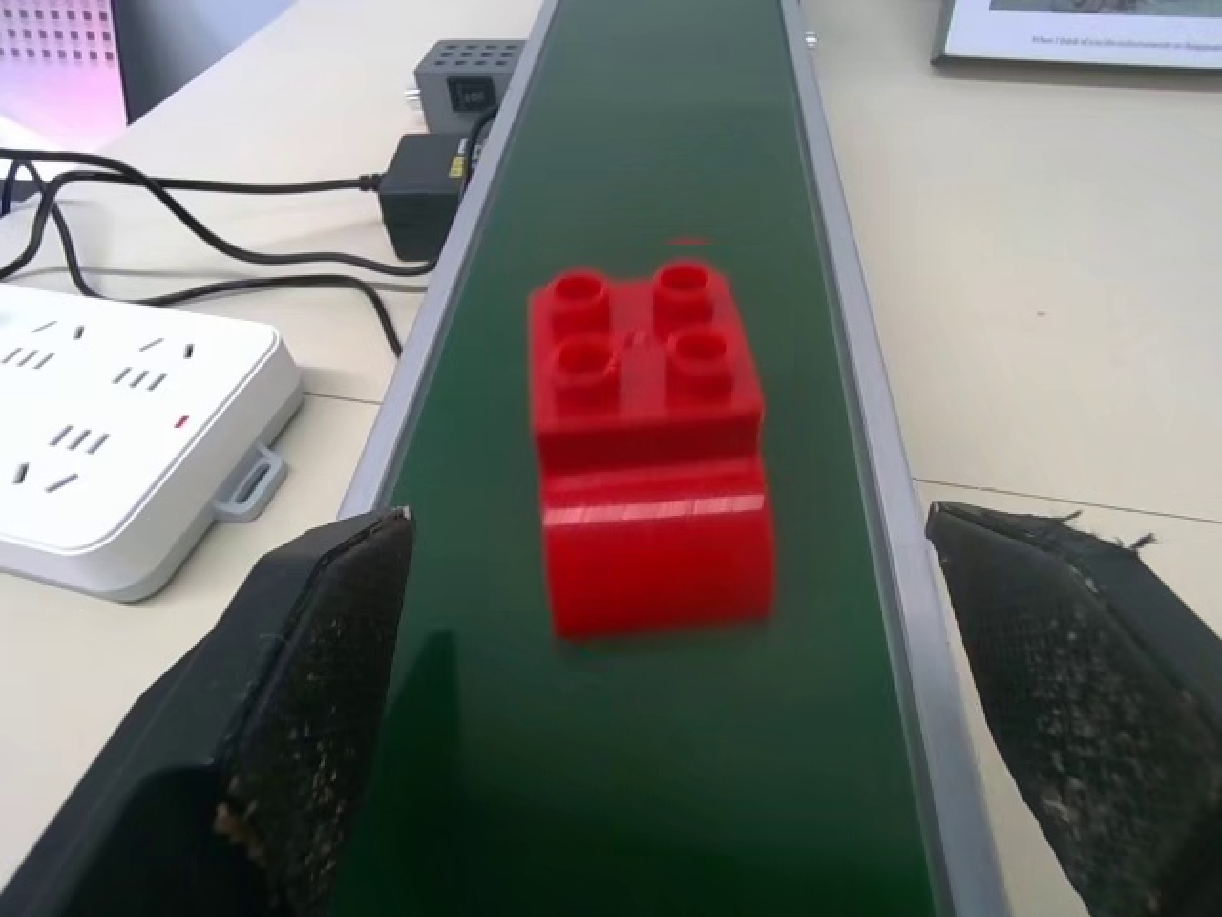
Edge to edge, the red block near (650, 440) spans 3 centimetres.
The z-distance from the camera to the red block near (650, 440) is 11 centimetres.
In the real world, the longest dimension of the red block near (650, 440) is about 6 centimetres.
